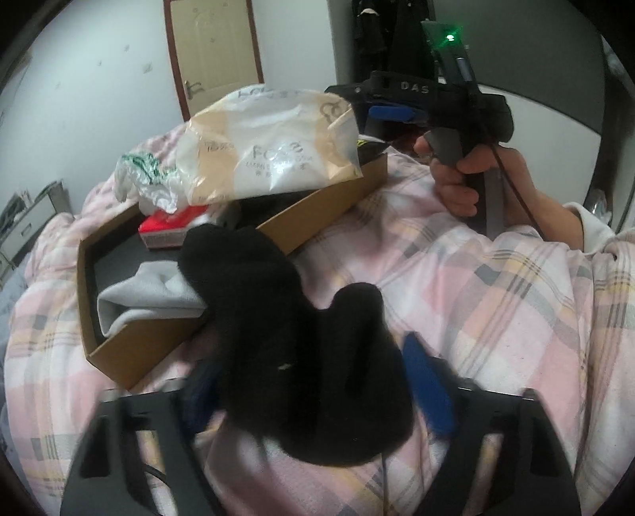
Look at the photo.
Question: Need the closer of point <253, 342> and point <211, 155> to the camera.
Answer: point <253, 342>

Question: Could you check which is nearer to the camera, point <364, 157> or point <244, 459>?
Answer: point <244, 459>

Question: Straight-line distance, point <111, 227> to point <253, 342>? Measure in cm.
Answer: 27.2

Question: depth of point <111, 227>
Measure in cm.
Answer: 21.7

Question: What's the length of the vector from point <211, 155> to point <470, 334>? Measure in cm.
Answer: 19.0

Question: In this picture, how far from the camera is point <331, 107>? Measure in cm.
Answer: 15.9

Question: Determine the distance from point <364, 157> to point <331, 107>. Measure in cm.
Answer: 7.2

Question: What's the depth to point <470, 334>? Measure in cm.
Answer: 10.0

